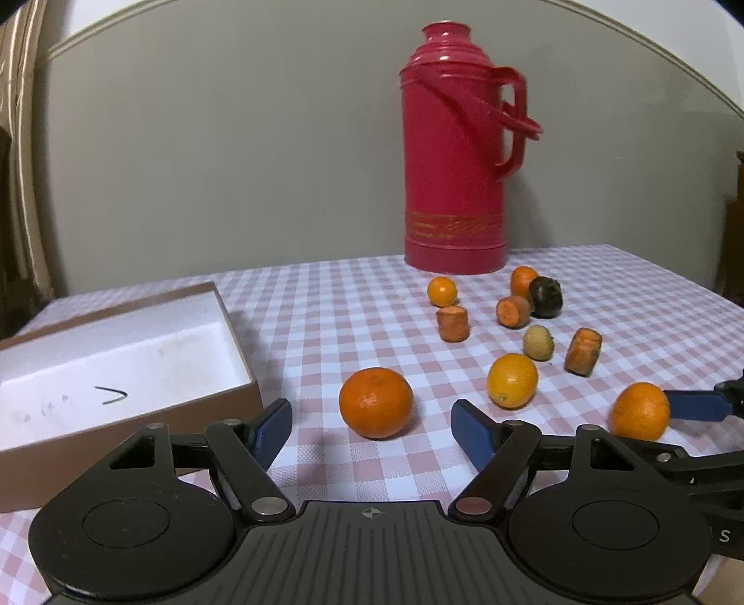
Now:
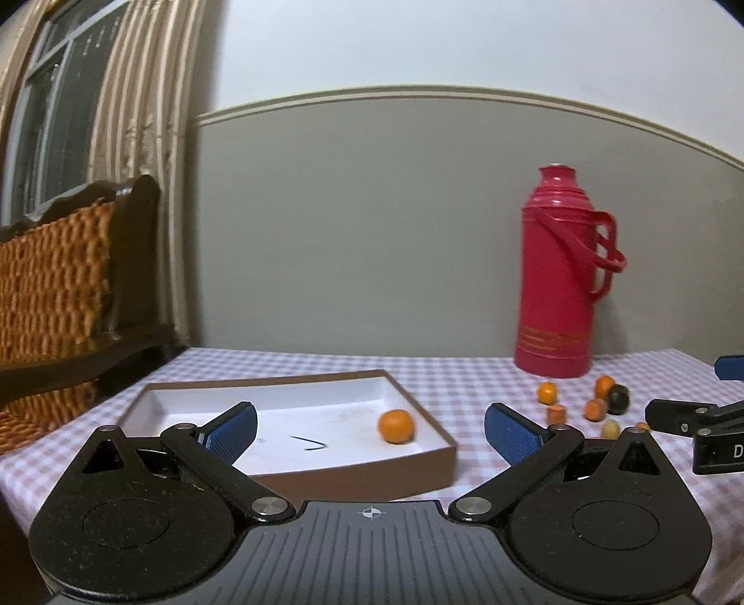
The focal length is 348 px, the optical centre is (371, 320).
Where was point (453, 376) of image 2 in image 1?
[321, 282]
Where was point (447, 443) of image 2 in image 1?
[250, 377]
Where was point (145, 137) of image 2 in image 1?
out of view
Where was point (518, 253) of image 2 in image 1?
[402, 130]
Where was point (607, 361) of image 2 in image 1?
[527, 255]
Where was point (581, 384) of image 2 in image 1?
[492, 280]
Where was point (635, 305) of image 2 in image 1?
[558, 192]
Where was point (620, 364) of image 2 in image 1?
[545, 258]
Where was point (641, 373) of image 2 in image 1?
[572, 269]
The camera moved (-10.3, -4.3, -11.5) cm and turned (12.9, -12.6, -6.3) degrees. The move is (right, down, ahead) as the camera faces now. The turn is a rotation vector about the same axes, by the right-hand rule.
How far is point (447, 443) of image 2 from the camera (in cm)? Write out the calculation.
Same point in image 1: (250, 377)
Lens distortion: too large to triangulate
Depth ~ 30.0 cm
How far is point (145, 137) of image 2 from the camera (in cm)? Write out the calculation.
Same point in image 1: out of view, so can't triangulate
Depth ~ 62.0 cm
